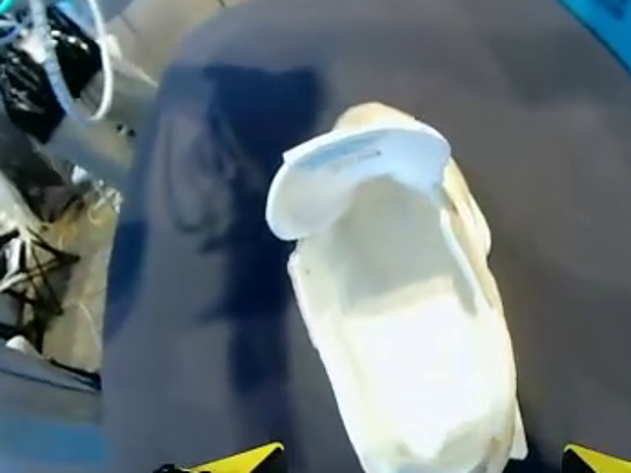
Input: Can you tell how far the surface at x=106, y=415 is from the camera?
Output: 34.3 cm
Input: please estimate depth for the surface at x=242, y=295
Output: 32.6 cm
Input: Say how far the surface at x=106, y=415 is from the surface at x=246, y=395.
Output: 20.1 cm
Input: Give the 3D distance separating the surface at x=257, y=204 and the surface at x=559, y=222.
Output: 26.7 cm
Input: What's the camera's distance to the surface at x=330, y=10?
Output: 54.3 cm
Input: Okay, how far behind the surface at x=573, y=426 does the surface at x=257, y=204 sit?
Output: 19.4 cm
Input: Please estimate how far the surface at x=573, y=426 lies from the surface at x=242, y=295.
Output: 27.6 cm
